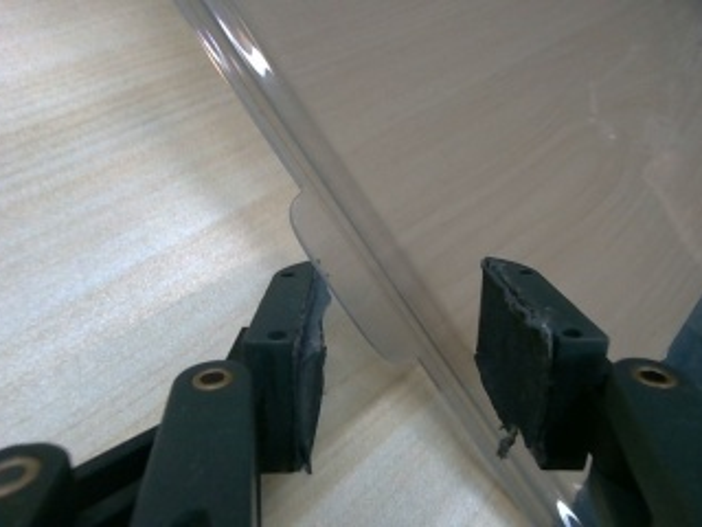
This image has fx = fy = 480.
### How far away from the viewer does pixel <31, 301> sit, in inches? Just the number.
3.9

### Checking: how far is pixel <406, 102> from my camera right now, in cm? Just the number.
15.9

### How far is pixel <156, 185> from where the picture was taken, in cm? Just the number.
11.8

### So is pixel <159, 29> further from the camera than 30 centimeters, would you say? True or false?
False.

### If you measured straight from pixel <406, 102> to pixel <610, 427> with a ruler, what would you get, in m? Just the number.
0.123

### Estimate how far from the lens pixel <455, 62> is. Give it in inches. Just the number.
6.9

